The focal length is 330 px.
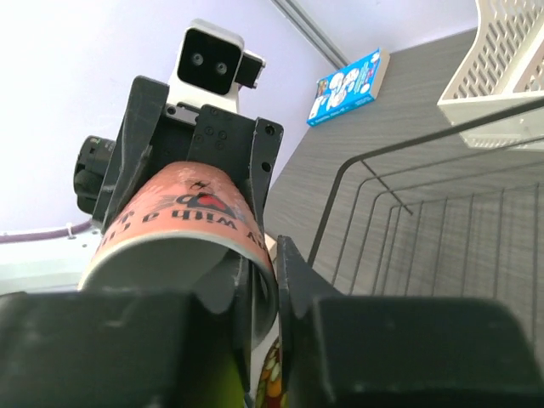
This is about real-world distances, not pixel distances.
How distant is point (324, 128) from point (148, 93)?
1.992 feet

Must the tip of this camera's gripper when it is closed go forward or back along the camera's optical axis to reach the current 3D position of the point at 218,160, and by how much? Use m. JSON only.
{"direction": "forward", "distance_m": 0.085}

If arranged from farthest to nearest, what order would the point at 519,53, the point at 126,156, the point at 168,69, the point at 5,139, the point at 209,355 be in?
the point at 168,69, the point at 5,139, the point at 519,53, the point at 126,156, the point at 209,355

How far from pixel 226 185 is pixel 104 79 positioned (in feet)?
2.089

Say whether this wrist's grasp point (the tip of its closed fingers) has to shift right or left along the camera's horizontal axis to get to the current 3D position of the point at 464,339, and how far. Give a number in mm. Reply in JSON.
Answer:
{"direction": "right", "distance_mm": 21}

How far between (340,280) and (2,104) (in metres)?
0.667

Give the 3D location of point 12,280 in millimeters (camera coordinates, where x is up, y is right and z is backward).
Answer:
(-76, -257, -324)

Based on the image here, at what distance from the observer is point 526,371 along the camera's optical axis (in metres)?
0.029

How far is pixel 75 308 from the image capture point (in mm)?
33

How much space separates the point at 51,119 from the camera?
63.7 cm

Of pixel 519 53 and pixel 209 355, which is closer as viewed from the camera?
pixel 209 355

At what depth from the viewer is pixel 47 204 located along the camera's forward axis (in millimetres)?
661

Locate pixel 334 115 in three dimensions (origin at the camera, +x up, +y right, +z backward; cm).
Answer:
(20.1, 13.9, -75.5)

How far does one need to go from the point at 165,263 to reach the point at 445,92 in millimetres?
389

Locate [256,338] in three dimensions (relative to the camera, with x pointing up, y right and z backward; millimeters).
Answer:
(-51, -6, -125)

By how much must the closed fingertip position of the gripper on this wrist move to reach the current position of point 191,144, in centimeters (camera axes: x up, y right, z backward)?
(5.8, -5.3, -8.0)

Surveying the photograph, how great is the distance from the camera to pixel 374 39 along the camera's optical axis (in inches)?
28.85

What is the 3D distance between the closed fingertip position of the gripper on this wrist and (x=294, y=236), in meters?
0.488

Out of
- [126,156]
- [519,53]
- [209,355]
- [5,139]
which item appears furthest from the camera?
[5,139]

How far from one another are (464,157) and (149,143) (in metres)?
0.405

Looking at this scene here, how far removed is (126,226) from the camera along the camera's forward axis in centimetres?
11.5

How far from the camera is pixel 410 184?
1.575ft

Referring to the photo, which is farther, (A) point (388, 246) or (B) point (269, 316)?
(A) point (388, 246)

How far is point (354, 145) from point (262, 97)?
0.285 m

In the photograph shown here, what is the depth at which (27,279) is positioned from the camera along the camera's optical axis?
1.069ft

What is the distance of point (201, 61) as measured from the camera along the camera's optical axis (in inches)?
9.28

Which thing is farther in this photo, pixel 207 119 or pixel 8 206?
pixel 8 206
